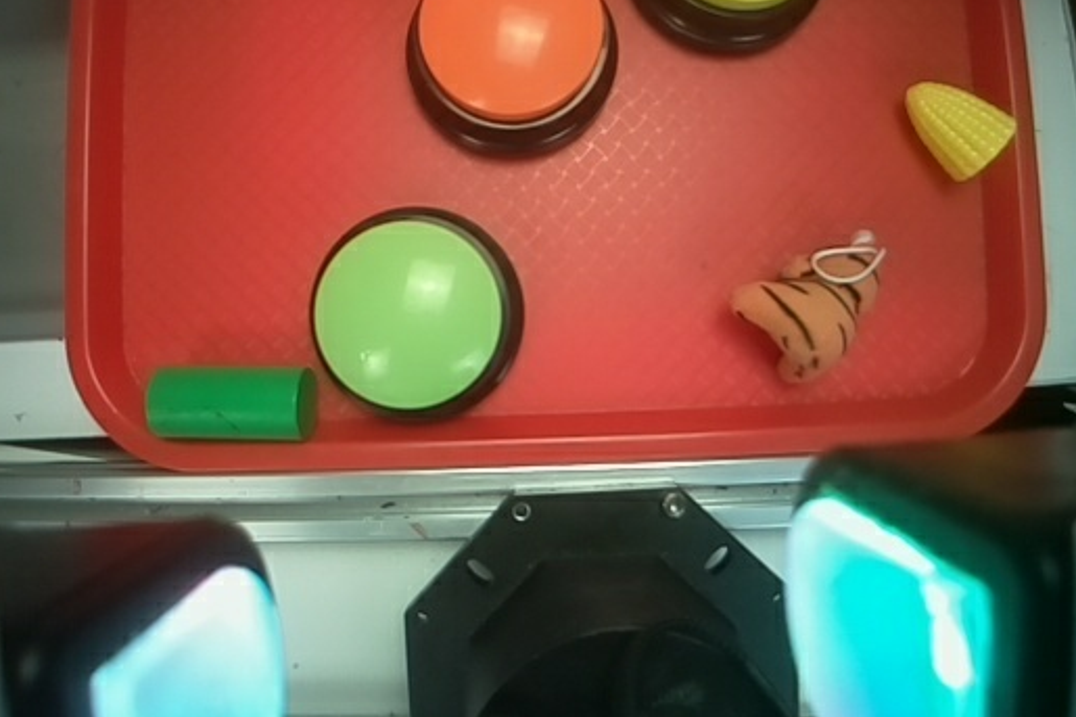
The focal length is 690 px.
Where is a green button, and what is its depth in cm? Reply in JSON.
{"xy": [414, 310], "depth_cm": 25.4}
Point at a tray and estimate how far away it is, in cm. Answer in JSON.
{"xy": [241, 72], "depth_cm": 29.2}
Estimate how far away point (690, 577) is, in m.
0.264
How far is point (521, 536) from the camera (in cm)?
26.7
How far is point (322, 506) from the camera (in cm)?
27.9
